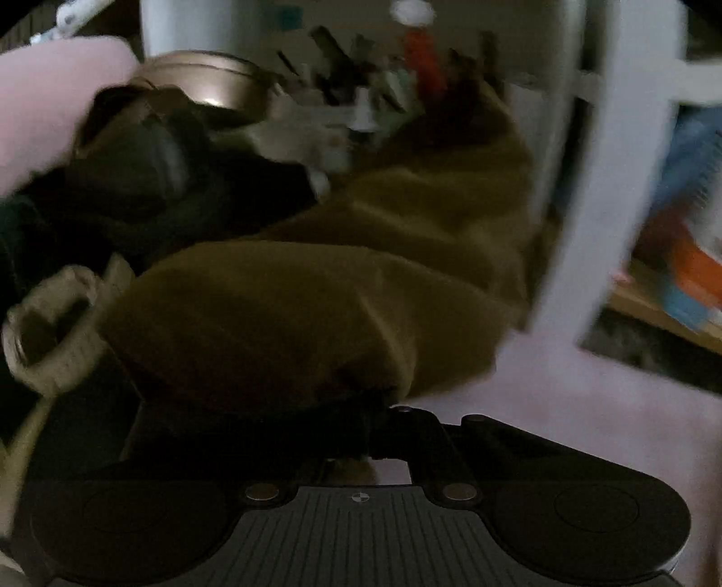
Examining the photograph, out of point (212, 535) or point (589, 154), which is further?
point (589, 154)

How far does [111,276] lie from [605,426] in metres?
0.29

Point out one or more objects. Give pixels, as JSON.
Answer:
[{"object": "olive-brown garment", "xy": [316, 294]}]

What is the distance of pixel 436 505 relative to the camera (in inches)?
2.19

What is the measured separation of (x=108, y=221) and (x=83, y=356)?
7.4 centimetres

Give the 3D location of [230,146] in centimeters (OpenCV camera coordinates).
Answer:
(-10.1, -12.4, 22.3)

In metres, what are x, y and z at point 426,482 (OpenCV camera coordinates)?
(0.014, 0.036, 0.063)

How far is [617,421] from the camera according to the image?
15.1cm

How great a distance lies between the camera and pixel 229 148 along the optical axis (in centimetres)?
21.9

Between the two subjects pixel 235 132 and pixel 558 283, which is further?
pixel 235 132

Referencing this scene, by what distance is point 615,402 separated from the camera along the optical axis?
161mm

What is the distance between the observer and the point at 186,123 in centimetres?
15.1

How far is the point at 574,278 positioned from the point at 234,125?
282 millimetres

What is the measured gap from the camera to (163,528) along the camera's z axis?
0.04 m

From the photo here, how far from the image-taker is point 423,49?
5.74 inches

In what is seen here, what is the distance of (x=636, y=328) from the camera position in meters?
0.21

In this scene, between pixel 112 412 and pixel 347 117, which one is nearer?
pixel 112 412

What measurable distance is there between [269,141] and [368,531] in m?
0.29
